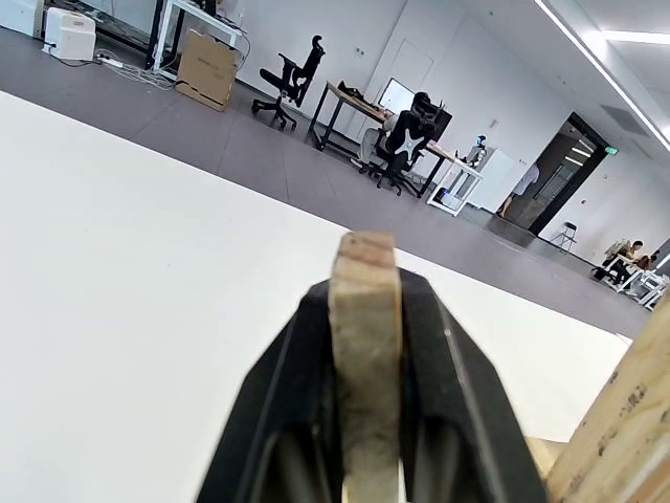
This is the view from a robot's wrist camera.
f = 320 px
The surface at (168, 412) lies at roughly 19.5cm from the camera.
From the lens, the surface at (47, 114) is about 37.9cm away.
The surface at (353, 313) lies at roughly 6.0cm from the camera.
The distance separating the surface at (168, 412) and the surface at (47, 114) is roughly 41.7cm.
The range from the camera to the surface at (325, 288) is 7.8cm.
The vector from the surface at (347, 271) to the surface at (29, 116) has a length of 50.4cm.
